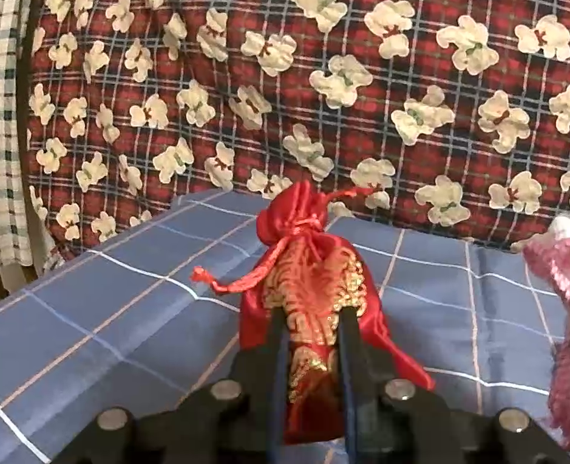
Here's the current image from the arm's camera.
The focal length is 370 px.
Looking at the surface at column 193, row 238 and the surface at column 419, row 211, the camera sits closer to the surface at column 193, row 238.
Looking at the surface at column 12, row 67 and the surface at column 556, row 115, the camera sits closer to the surface at column 556, row 115.
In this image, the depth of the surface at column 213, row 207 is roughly 494 mm.
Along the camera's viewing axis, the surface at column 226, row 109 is 527 mm out.
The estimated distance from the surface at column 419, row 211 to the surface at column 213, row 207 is 274 mm.
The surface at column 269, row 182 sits 551 mm from the camera.
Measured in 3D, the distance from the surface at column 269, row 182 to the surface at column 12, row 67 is 580 mm.
